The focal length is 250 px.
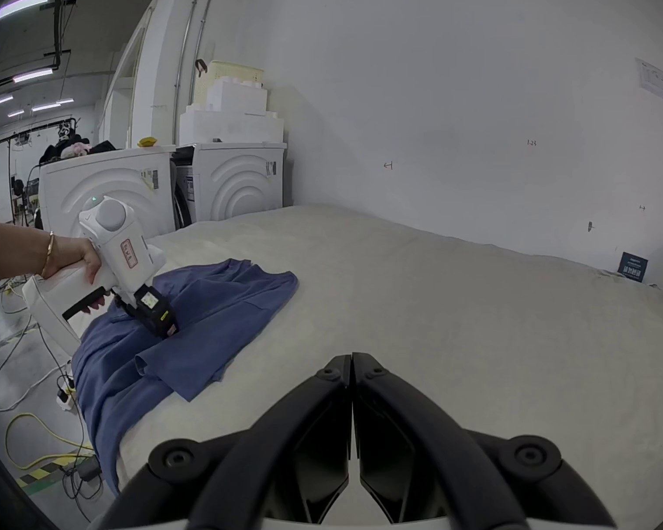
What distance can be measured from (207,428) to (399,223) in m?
1.120

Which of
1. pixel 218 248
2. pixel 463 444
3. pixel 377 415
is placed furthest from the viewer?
pixel 218 248

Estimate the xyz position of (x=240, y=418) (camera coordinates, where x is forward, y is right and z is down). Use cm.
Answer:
(24.6, -11.0, 18.0)

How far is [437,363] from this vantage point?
0.328 metres

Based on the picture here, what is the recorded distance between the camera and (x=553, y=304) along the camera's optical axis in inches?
17.47

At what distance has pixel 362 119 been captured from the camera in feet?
3.576

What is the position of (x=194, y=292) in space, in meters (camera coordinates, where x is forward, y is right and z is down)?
(0.443, -0.270, 0.056)

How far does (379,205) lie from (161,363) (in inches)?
44.20

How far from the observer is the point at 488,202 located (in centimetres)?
88.2

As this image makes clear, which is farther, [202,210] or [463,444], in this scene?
[202,210]

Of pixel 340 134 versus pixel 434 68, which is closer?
pixel 434 68

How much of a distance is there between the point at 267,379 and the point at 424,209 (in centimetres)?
100.2

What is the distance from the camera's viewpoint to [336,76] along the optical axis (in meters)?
1.079

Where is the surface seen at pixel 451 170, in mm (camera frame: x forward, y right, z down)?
(936, 513, -409)

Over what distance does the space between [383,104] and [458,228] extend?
68.6cm

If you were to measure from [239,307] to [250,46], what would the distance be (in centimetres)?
201.0

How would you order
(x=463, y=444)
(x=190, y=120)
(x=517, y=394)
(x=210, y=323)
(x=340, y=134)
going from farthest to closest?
(x=340, y=134) > (x=190, y=120) > (x=210, y=323) > (x=517, y=394) > (x=463, y=444)

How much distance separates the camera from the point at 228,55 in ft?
4.689

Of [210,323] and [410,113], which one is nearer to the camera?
[210,323]

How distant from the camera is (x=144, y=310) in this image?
0.273 metres

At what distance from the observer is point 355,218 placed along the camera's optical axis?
1099 millimetres

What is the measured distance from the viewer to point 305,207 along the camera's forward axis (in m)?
1.222

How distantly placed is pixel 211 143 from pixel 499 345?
3.914ft
